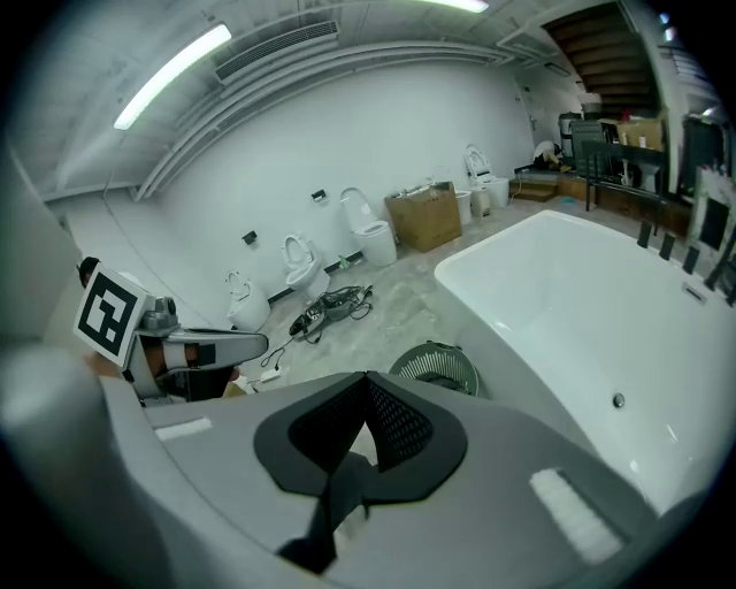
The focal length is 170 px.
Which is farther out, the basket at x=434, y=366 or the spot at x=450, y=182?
The spot at x=450, y=182, it's more distant.

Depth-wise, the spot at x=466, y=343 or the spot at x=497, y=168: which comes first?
The spot at x=466, y=343 is the nearer one.

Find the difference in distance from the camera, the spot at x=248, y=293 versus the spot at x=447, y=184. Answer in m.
Estimated 0.54 m.

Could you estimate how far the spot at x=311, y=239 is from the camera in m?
The spot at x=311, y=239 sits about 2.30 m away.

